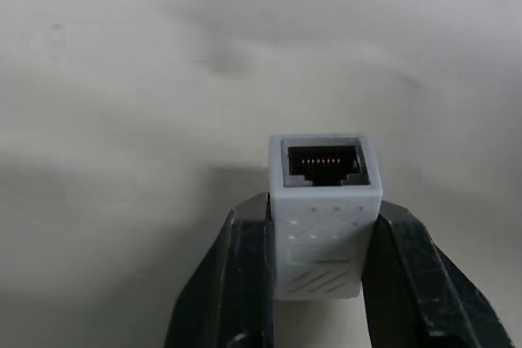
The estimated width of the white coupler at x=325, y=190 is two centimetres.
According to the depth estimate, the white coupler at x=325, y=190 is eight centimetres from the camera.
